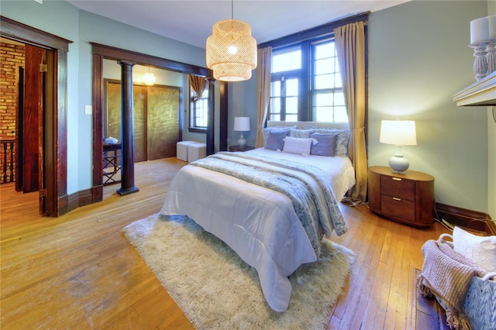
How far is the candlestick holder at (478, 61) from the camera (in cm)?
147.6
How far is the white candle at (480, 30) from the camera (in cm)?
144.8
